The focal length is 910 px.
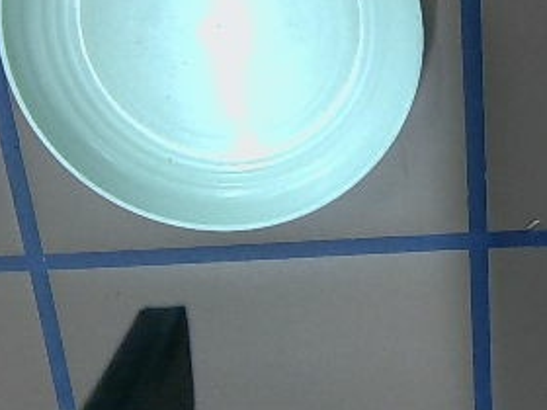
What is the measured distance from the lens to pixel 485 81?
17.33 inches

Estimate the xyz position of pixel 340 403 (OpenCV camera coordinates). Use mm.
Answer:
(39, 112, 537)

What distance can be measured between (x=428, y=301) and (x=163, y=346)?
379 millimetres

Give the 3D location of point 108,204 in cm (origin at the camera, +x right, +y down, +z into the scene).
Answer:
(-8.5, -0.1, 49.9)

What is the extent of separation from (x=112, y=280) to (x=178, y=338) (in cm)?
38.6

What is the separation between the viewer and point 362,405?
53.6cm

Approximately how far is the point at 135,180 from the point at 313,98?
98 millimetres

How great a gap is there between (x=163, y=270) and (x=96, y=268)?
36 millimetres

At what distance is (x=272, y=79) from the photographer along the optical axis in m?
0.447

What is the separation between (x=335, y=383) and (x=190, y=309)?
0.092m

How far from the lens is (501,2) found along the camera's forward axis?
42.2 centimetres

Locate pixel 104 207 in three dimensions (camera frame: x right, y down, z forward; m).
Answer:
(-0.088, 0.001, 0.501)

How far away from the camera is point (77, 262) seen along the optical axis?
1.699 ft

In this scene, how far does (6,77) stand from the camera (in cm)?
44.7

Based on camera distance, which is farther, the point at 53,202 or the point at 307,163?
the point at 53,202

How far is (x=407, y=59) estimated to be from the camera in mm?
420

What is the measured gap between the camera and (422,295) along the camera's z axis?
0.499 meters

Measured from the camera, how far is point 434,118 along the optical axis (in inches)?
17.81

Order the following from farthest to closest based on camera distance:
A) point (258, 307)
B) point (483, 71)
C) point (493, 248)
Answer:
1. point (258, 307)
2. point (493, 248)
3. point (483, 71)

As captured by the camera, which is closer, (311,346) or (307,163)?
(307,163)

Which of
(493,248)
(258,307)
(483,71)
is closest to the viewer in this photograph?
(483,71)

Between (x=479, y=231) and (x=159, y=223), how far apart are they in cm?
16.9

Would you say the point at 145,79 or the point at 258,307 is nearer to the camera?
the point at 145,79
